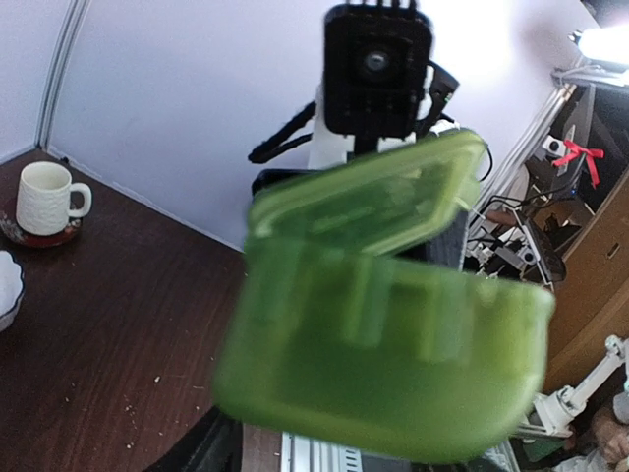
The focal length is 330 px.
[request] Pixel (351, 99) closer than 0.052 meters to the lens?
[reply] Nope.
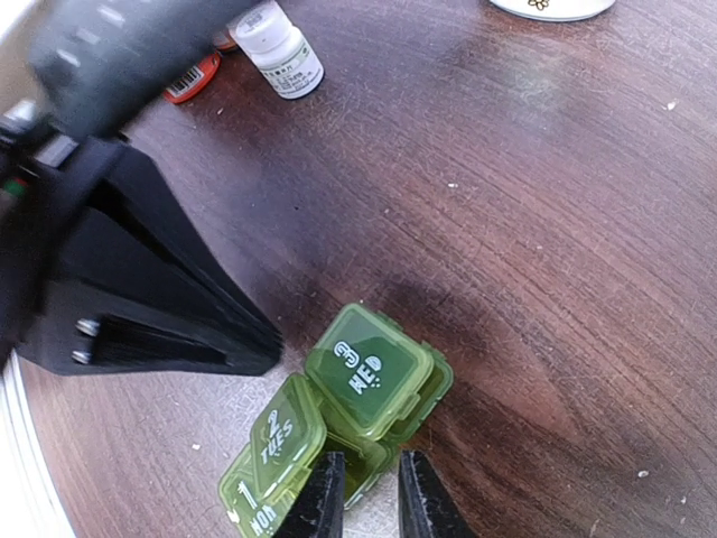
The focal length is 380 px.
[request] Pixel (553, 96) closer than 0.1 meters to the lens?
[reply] Nope.
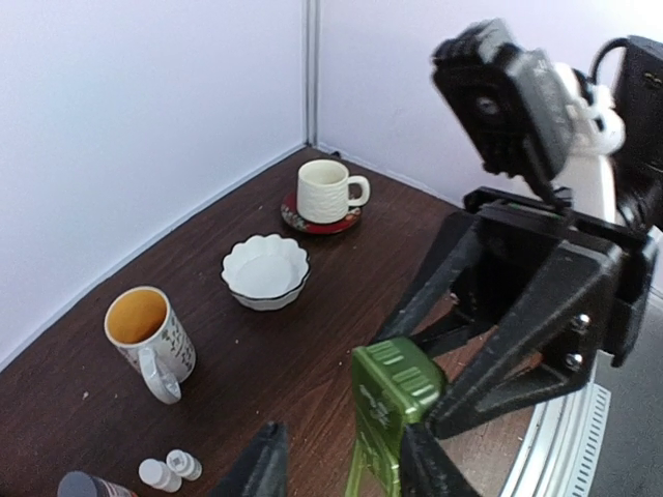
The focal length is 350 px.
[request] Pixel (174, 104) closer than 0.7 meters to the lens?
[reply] Yep.
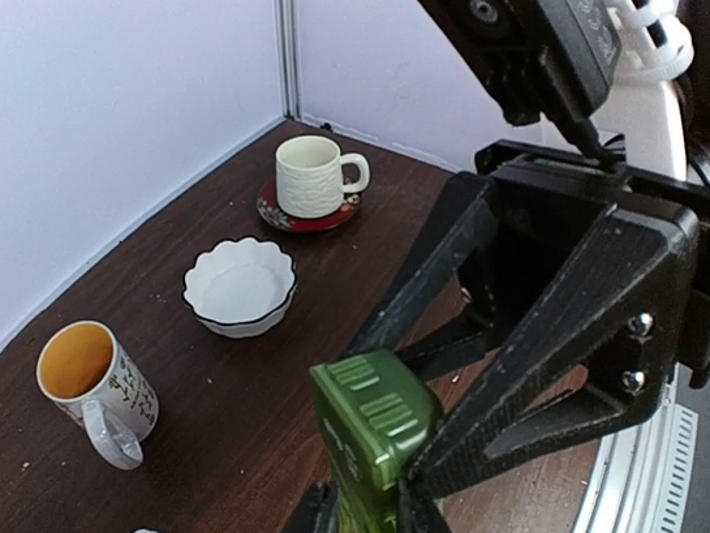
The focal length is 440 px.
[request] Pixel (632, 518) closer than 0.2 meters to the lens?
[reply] Nope.
